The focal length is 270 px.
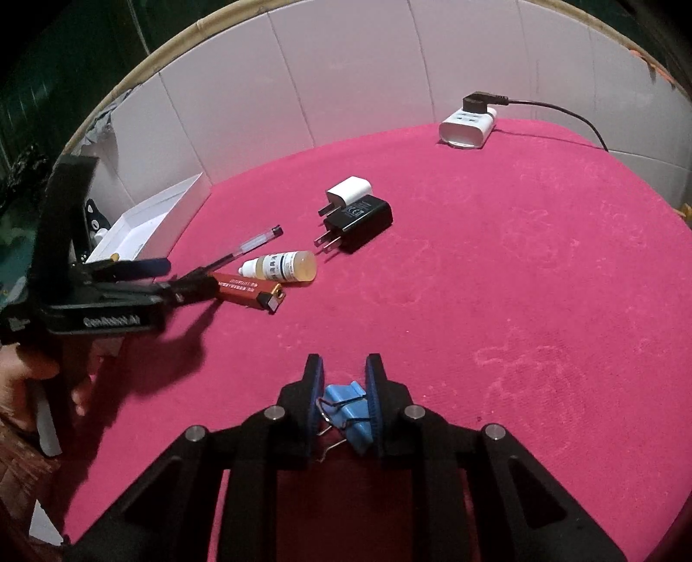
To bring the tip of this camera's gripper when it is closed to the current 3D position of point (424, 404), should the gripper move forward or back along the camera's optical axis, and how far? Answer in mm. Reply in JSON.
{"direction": "back", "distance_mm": 19}

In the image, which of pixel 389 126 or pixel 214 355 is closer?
pixel 214 355

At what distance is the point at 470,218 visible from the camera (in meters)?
0.181

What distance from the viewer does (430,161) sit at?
0.254 m

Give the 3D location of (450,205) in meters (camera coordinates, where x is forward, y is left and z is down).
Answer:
(0.197, -0.087, -0.070)

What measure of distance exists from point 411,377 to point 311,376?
0.170 feet

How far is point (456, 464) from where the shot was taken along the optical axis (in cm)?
5.2

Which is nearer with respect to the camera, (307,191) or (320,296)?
(320,296)

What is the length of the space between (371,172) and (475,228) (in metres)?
0.140

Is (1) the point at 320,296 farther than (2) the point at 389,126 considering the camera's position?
No

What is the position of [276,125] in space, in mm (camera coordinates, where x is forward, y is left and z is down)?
(343, 104, -256)

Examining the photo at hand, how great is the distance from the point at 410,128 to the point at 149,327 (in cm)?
40.5

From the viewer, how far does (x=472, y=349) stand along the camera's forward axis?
120 mm

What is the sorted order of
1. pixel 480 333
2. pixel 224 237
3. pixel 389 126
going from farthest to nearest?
pixel 389 126
pixel 224 237
pixel 480 333

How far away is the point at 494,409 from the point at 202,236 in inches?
12.75

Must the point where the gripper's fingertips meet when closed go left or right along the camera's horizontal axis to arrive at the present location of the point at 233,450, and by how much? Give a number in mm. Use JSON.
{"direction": "left", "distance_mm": 33}

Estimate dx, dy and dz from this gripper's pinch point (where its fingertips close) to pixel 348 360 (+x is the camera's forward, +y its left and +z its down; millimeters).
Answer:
(7, -2, -1)

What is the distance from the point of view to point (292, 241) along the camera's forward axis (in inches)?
8.60

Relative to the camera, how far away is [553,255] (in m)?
0.138

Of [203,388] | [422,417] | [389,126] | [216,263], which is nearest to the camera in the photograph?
[422,417]

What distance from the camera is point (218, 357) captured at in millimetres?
160

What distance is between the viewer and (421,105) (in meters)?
0.320

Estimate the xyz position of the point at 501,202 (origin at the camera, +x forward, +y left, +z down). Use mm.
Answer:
(184, -131, -75)

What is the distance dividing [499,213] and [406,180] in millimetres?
98

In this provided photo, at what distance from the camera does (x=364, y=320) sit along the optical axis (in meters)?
0.150

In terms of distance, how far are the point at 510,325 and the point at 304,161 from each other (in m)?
0.330

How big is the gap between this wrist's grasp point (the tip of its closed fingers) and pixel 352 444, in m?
0.040
